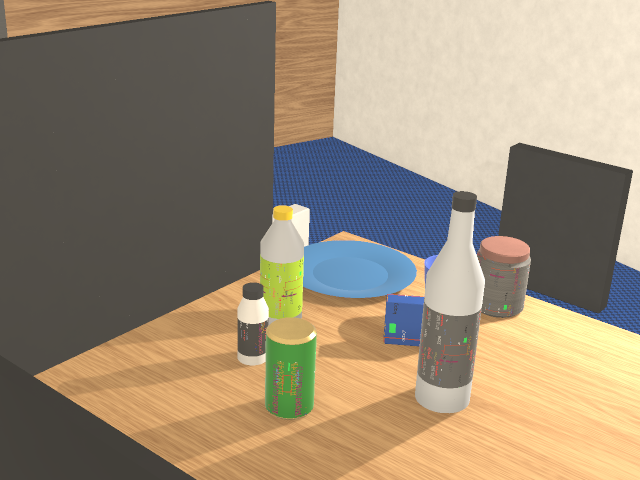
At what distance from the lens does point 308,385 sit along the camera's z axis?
1.131 meters

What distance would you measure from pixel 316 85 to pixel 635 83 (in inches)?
82.85

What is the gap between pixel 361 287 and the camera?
149.5 cm

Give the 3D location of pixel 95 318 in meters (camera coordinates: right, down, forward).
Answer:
(-0.401, 0.140, 1.546)

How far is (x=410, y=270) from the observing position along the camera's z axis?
154.0cm

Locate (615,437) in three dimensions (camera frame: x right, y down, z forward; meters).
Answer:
(0.388, 0.259, 1.135)

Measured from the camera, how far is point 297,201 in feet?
14.375

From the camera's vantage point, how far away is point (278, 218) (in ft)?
4.308

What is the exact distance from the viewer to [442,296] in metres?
1.105

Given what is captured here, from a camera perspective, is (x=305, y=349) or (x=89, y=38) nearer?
(x=305, y=349)

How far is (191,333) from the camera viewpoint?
1.339 meters

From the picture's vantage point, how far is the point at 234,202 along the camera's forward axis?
1751 mm

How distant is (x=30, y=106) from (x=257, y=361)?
0.520 metres

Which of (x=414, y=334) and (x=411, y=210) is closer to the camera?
(x=414, y=334)

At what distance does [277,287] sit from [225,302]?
136 mm

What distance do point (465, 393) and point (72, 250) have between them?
707 millimetres

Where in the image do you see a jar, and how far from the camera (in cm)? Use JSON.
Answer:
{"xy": [504, 275], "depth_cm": 138.5}

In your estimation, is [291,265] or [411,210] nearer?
[291,265]
